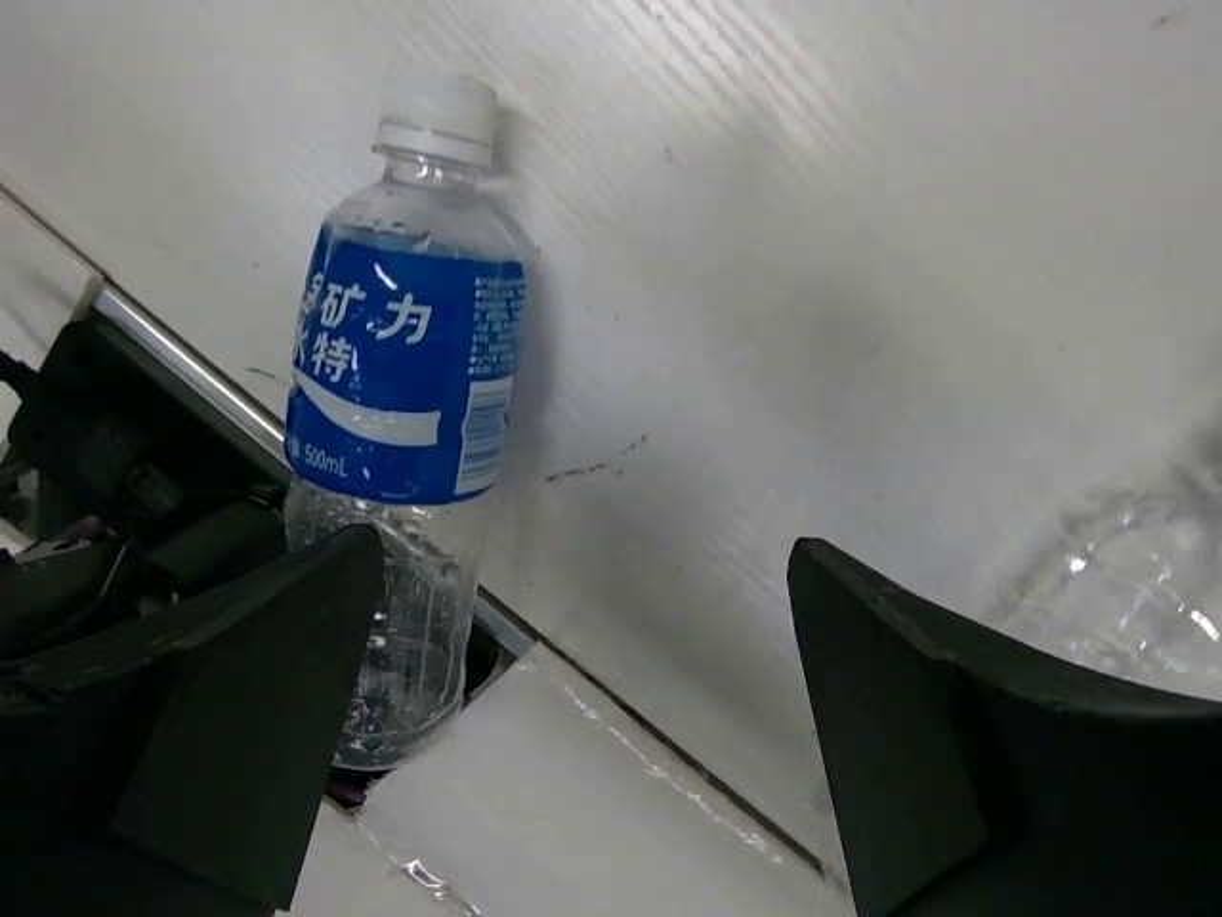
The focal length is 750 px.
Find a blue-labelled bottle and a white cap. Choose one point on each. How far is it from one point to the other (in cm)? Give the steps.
Blue-labelled bottle: at (405, 348), depth ≈ 19.2 cm
White cap: at (440, 113), depth ≈ 19.0 cm
Gap in the image plane ≈ 6.0 cm
Depth gap = 19.2 − 19.0 = 0.2 cm
Distance = √(gap in the image plane² + depth gap²) = √(6.0² + 0.2²) = 6.0 cm
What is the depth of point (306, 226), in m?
0.245
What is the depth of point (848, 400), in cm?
24.2
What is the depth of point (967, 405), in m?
0.238
